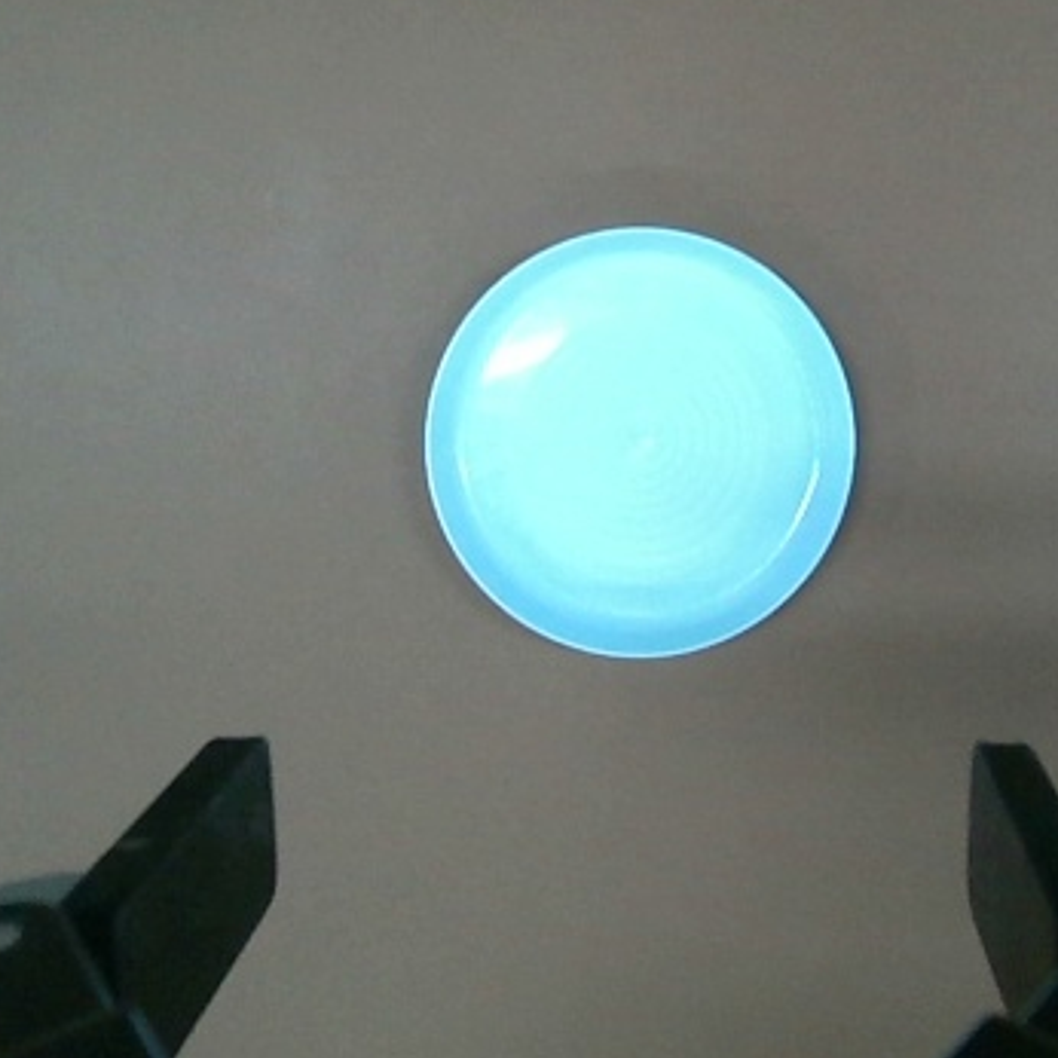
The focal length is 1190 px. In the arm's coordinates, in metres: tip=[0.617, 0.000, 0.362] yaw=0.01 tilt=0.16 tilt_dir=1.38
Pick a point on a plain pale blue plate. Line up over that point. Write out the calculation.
Plain pale blue plate: at (640, 411)
Spot straight below the gripper: (648, 560)
Gap right in the picture: about -0.002 m
Gap up in the picture: about 0.066 m
Picture right, in the arm's axes = (cos(yaw), sin(yaw)) = (cos(0.01), sin(0.01)) = (1.000, 0.010)
Picture up, in the arm's axes = (-sin(yaw), cos(yaw)) = (-0.010, 1.000)
Move = gap right * picture right + gap up * picture up = -0.002 * (1.000, 0.010) + 0.066 * (-0.010, 1.000) = (-0.003, 0.066) m
Target = tip + move = (0.617, 0.000) + (-0.003, 0.066) = (0.614, 0.066) m
Distance to move = sqrt((-0.003)^2 + 0.066^2) = 0.066 m
Lined up before the move (within 0.02 m)? 0.066 >= 0.02, so no
